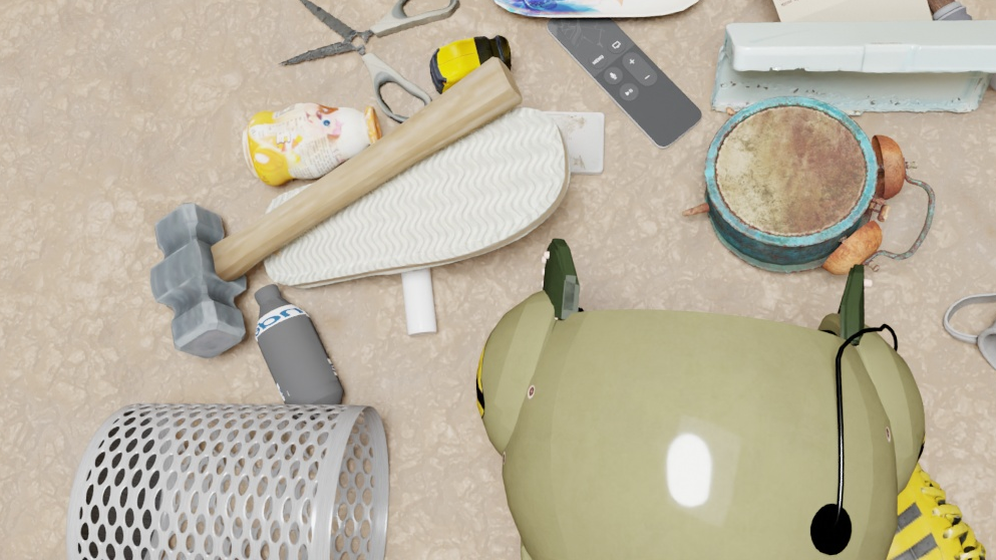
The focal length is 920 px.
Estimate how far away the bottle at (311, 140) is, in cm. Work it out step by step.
Edges: (244, 154), (380, 124)
True size across the view ≈ 11.4 cm
Size in the image = √((380 − 244)² + (154 − 124)²) = 139 px
Depth = focal length × true size ÷ size in the image = 920 × 11.4 ÷ 139 = 75.5 cm
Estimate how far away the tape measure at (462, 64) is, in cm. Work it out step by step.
Edges: (430, 73), (509, 44)
True size across the view ≈ 6.8 cm
Size in the image = √((509 − 430)² + (73 − 44)²) = 84 px
Depth = focal length × true size ÷ size in the image = 920 × 6.8 ÷ 84 = 74.5 cm
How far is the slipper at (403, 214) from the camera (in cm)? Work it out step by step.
Edges: (274, 282), (557, 123)
True size across the view ≈ 24.9 cm
Size in the image = √((557 − 274)² + (282 − 123)²) = 325 px
Depth = focal length × true size ÷ size in the image = 920 × 24.9 ÷ 325 = 70.5 cm
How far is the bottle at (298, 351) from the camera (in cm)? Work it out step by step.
Edges: (264, 286), (324, 404)
True size across the view ≈ 10.4 cm
Size in the image = √((324 − 264)² + (404 − 286)²) = 132 px
Depth = focal length × true size ÷ size in the image = 920 × 10.4 ÷ 132 = 72.5 cm
